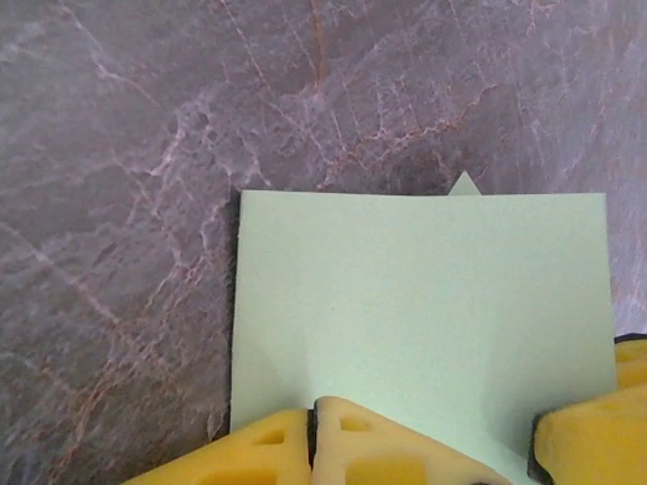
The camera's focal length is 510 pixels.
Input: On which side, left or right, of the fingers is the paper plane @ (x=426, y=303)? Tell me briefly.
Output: From the hand's current position, the paper plane @ (x=426, y=303) is to the right.
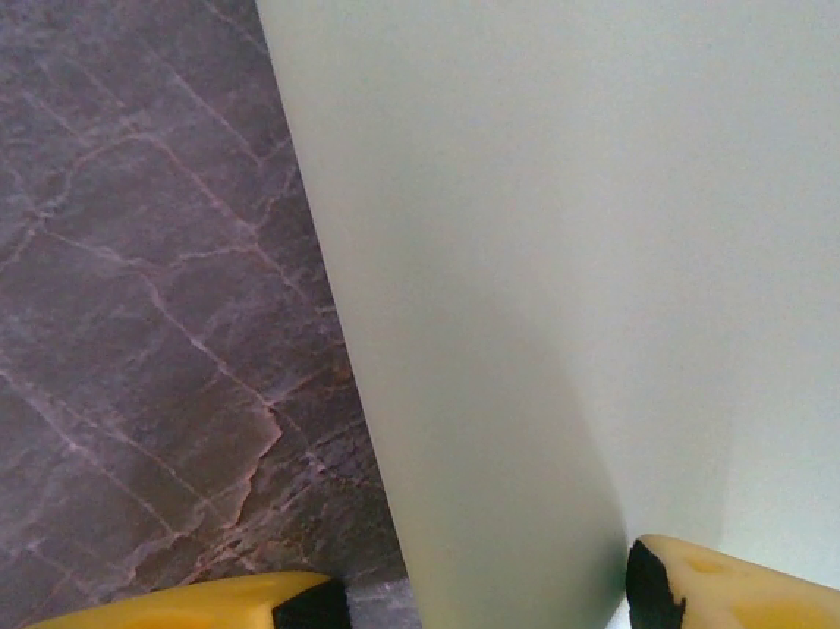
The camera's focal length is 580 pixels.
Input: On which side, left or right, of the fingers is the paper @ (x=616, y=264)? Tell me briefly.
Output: From the hand's current position, the paper @ (x=616, y=264) is to the right.
